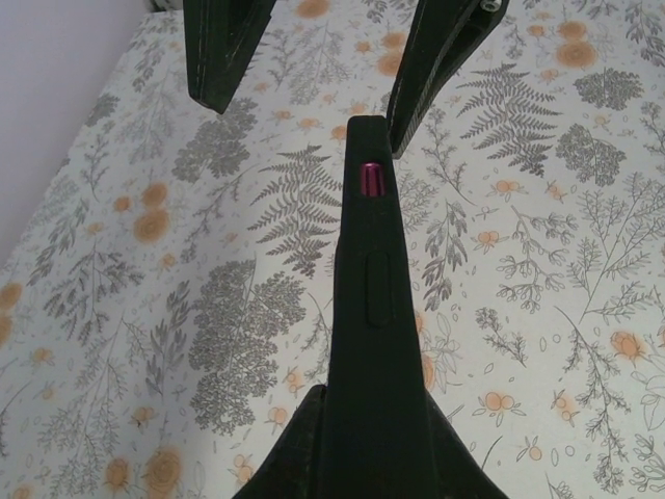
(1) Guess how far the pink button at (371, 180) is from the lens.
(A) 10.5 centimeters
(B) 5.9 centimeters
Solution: (A) 10.5 centimeters
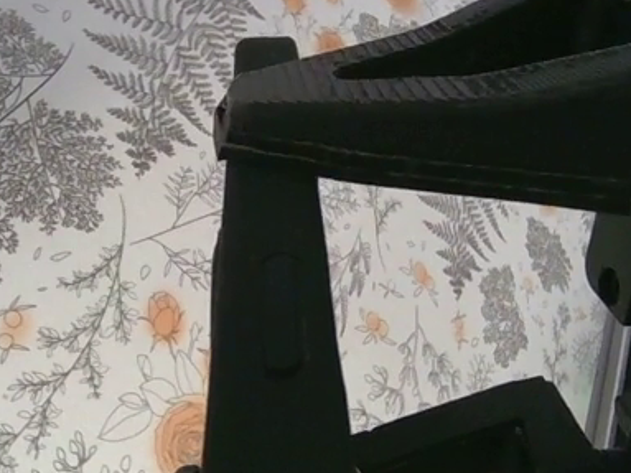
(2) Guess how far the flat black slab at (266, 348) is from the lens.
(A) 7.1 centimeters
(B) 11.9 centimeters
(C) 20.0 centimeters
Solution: (A) 7.1 centimeters
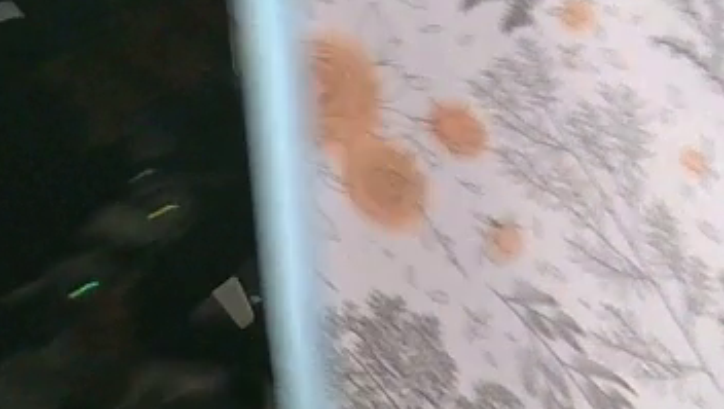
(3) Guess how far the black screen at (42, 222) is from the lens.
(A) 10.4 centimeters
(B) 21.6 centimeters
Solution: (A) 10.4 centimeters
